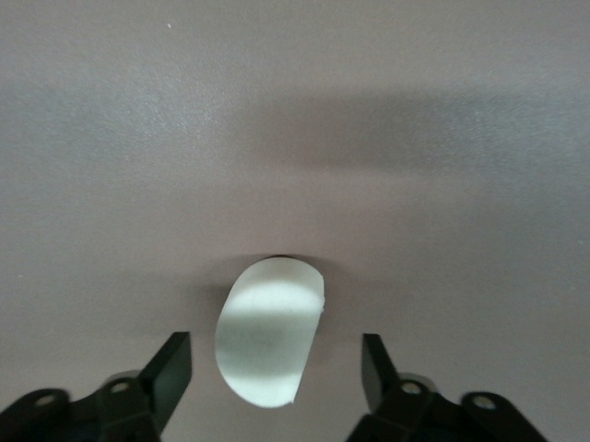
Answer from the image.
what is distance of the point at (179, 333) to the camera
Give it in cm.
15.1 cm

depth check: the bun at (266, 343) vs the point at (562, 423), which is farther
the point at (562, 423)

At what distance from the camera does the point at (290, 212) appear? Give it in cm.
16.7 cm

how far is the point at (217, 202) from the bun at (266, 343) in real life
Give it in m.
0.067 m

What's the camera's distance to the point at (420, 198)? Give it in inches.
6.5 in

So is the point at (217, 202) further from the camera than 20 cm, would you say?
no

